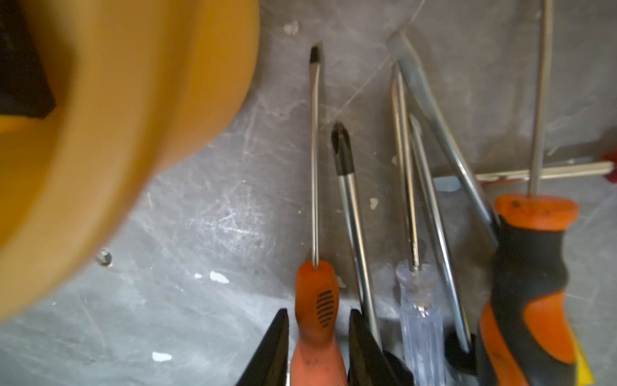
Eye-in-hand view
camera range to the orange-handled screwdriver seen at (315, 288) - 0.09 meters
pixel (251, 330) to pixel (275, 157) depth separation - 0.03 meters
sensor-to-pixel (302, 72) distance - 0.08 meters
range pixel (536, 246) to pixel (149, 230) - 0.14 meters
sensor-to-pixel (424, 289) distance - 0.10 meters
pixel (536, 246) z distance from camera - 0.07 meters
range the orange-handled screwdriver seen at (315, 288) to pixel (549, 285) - 0.07 meters
